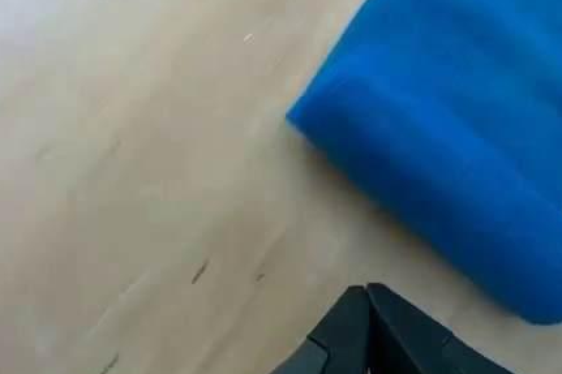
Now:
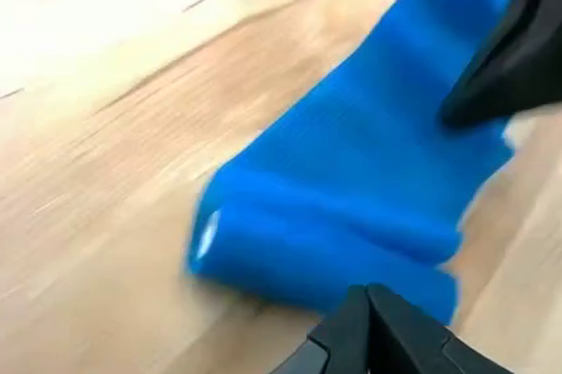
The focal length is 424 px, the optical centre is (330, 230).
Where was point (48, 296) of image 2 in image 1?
[264, 135]
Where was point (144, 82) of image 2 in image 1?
out of view
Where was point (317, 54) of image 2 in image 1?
out of view
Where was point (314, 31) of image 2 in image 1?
out of view
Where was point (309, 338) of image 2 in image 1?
on the gripper
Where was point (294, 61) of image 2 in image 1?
out of view
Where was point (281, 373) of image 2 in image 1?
on the gripper
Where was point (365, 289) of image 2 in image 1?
on the gripper
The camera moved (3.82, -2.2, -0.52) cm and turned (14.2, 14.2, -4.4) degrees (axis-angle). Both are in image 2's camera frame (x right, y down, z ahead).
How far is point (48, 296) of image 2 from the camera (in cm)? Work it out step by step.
Same point in image 1: (264, 135)
Lens distortion: small
With the camera's turn undone = (264, 135) rotated by (-14.2, -14.2, 4.4) degrees = (157, 230)
Shift in x = 157 - 48 = 109 px
Pixels from centre = 157 - 330 = -173 px
Depth = (focal length * move right - pixels from centre * move ahead) / shift = (424 * 3.82 - (-173) * (-0.52)) / 109 = (1619.68 - 89.96) / 109 = 1529.72 / 109 = 14.0 cm
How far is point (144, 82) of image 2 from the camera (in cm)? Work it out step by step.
Same point in image 1: out of view, so can't triangulate
Depth by eye ~ 17.3 cm
